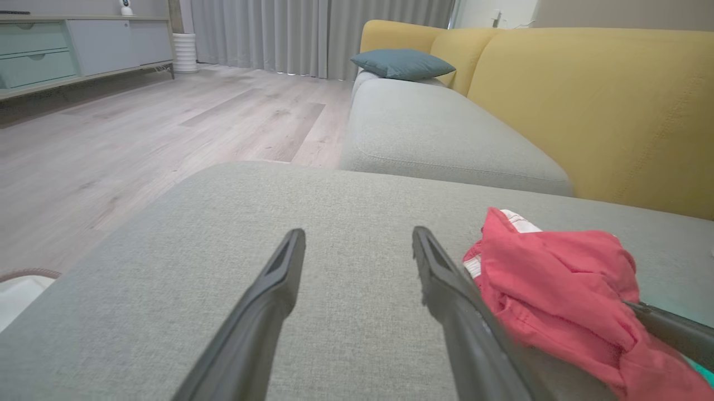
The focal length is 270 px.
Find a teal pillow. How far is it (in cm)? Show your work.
Pixel: (408, 64)
Opposite edges: (352, 58), (454, 69)
Apparent span = √((454 − 352)² + (69 − 58)²) = 103 px
Real span ≈ 64.2 cm
Depth = focal length × real span / apparent span = 270 × 64.2 / 103 = 168.3 cm
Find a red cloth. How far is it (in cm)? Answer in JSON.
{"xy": [556, 280], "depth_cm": 17.6}
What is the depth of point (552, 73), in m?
0.824
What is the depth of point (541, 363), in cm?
19.4
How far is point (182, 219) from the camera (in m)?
0.303
